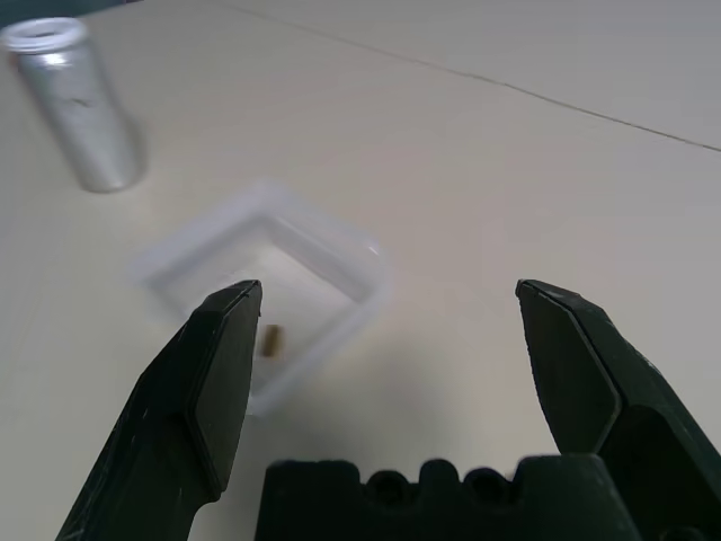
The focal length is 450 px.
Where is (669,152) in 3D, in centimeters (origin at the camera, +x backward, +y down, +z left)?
(-37.1, -9.9, -26.6)

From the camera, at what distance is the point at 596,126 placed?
407 millimetres

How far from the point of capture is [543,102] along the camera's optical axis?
1.463 ft

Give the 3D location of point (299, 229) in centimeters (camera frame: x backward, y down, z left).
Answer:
(-31.2, -2.9, 3.9)

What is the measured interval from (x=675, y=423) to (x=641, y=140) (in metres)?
0.399

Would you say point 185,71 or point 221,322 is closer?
point 221,322

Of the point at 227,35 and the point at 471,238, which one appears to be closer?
the point at 471,238

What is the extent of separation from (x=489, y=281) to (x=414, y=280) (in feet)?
0.154

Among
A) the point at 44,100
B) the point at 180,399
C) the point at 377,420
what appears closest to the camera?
the point at 180,399

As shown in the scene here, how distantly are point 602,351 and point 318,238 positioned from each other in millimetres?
235

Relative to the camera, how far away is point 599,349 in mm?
88

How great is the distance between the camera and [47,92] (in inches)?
11.51

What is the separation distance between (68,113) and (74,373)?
18.4 cm

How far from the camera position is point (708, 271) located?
10.79 inches

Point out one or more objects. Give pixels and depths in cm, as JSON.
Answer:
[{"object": "pill", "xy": [272, 342], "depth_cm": 25.2}]

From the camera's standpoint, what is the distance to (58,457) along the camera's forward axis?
20.5 cm

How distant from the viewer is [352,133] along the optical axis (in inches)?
16.17

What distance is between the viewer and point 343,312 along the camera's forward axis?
10.50 inches
